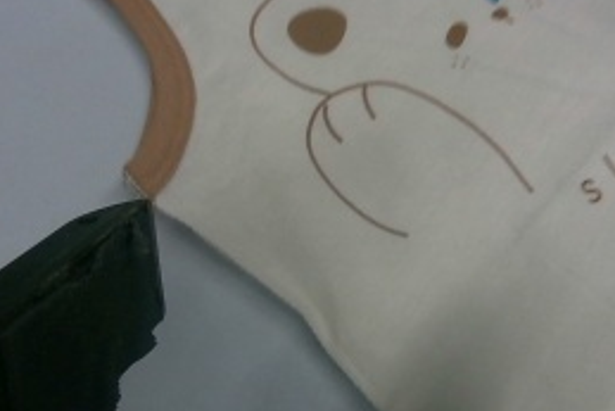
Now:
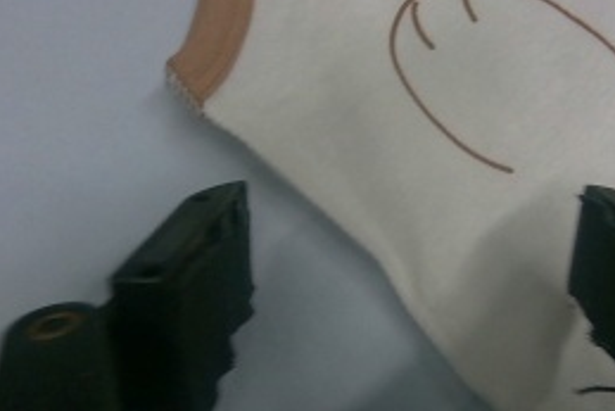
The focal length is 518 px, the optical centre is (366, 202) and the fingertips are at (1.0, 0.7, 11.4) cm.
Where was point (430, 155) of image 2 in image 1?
[342, 227]
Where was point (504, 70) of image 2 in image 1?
[398, 155]
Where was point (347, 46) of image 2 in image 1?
[272, 143]
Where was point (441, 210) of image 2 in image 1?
[352, 270]
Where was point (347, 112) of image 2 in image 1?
[273, 197]
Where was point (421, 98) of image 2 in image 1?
[333, 182]
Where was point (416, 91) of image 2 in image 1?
[329, 176]
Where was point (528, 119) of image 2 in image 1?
[418, 193]
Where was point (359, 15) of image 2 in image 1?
[281, 118]
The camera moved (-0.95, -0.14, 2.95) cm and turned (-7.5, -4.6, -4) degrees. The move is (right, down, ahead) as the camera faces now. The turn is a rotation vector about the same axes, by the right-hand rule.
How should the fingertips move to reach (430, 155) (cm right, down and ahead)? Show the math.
In image 1: (342, 227)
Lens distortion: small
With the camera's turn undone = (342, 227) rotated by (7.5, 4.6, 4) degrees = (384, 159)
Parallax in x = 384 - 430 = -46 px
Pixels from centre = 384 - 366 = 18 px
Depth = (focal length × move right - pixels from centre × move ahead) / parallax = (518 × (-0.95) - 18 × 2.95) / (-46) = (-492.1 - 53.1) / (-46) = -545.2 / (-46) = 11.9 cm
Right of the camera = (x - centre x) × depth / focal length = (430 - 366) × 11.9 / 518 = 1.5 cm
Down from the camera = (y - centre y) × depth / focal length = (155 - 202) × 11.9 / 518 = -1.1 cm
From the fingertips = (right, down, depth) - fingertips = (1.5, -1.1, 11.9) - (1.0, 0.7, 11.4) = (0.5, -1.8, 0.5) cm
Between the fingers? maybe
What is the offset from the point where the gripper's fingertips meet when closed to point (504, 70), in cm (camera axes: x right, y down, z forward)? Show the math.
In image 1: (398, 155)
Lens distortion: small
With the camera's turn undone = (398, 155) rotated by (7.5, 4.6, 4) degrees = (447, 89)
Parallax in x = 447 - 504 = -57 px
Pixels from centre = 447 - 366 = 81 px
Depth = (focal length × move right - pixels from centre × move ahead) / parallax = (518 × (-0.95) - 81 × 2.95) / (-57) = (-492.1 - 238.95) / (-57) = -731.05 / (-57) = 12.8 cm
Right of the camera = (x - centre x) × depth / focal length = (504 - 366) × 12.8 / 518 = 3.4 cm
Down from the camera = (y - centre y) × depth / focal length = (70 - 202) × 12.8 / 518 = -3.3 cm
From the fingertips = (right, down, depth) - fingertips = (3.4, -3.3, 12.8) - (1.0, 0.7, 11.4) = (2.4, -4.0, 1.4) cm
Between the fingers? no
